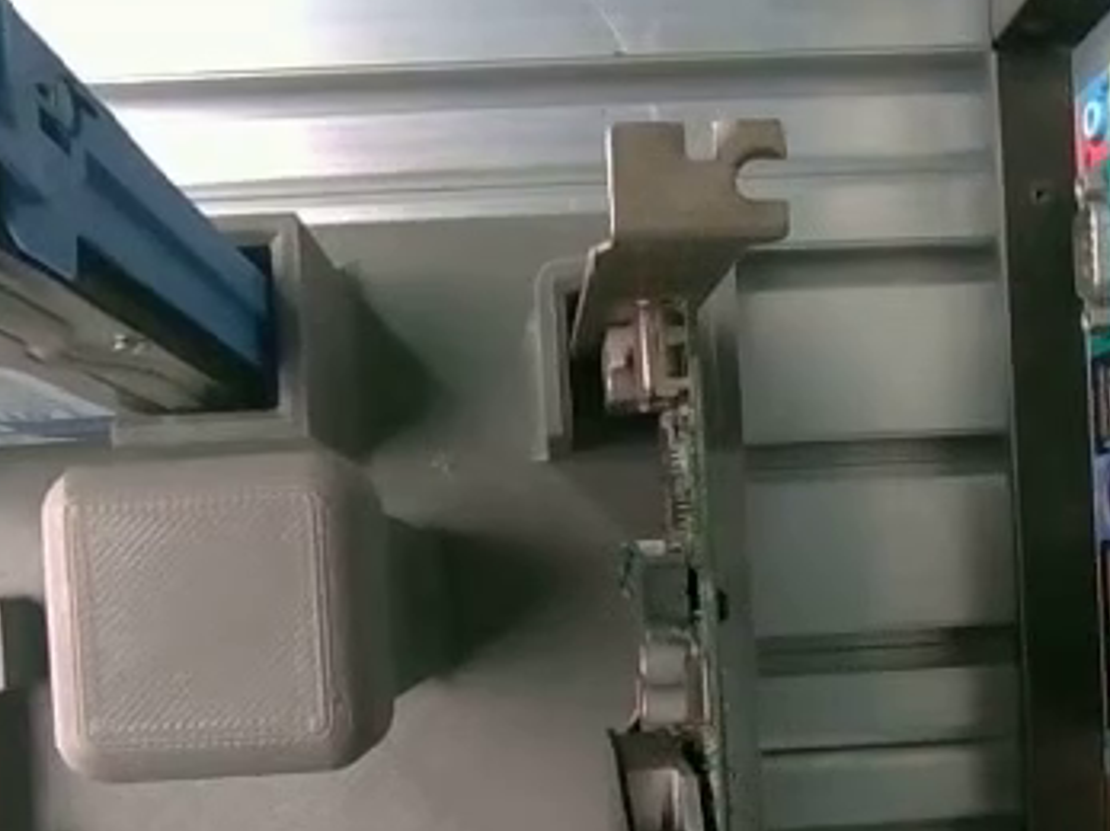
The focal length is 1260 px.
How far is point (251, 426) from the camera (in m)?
0.21
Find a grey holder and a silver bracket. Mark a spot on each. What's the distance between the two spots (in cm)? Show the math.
Grey holder: pixel (215, 612), depth ≈ 11.0 cm
Silver bracket: pixel (676, 212), depth ≈ 13.1 cm
Offset across the image ≈ 5.9 cm
Depth offset = 13.1 - 11.0 = 2.1 cm
Total distance = √(offset across the image² + depth offset²) = √(5.9² + 2.1²) = 6.3 cm
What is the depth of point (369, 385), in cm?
25.1
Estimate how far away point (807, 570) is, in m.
0.26
